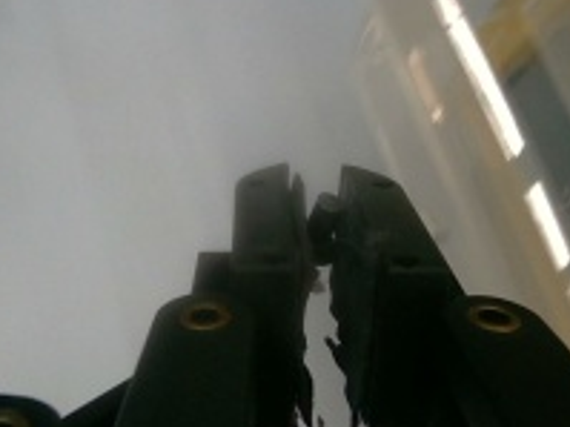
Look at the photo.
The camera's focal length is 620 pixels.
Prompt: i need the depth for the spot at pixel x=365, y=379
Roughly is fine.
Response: 8 cm

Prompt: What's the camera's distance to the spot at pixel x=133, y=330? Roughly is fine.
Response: 28 cm

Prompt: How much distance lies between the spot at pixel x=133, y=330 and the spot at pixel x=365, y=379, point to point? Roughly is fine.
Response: 22 cm

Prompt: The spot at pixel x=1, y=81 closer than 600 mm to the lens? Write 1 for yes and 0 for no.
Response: 1

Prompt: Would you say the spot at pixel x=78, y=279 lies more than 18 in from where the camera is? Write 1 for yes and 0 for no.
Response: 0

